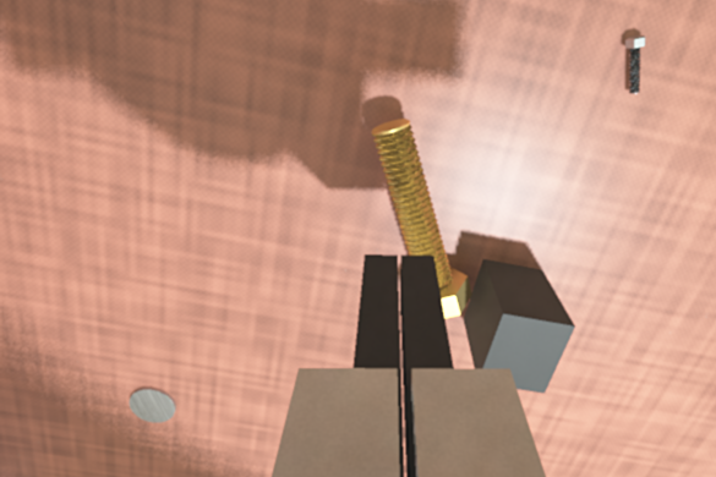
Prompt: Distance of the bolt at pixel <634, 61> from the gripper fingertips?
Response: 12.0 cm

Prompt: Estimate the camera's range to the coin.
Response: 24.9 cm

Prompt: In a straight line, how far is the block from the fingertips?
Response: 5.5 cm

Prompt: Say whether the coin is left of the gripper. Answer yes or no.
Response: yes

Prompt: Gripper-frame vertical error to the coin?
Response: 11.4 cm down

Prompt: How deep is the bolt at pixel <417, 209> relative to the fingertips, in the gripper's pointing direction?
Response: 3.4 cm

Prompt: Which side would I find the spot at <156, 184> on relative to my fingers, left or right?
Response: left

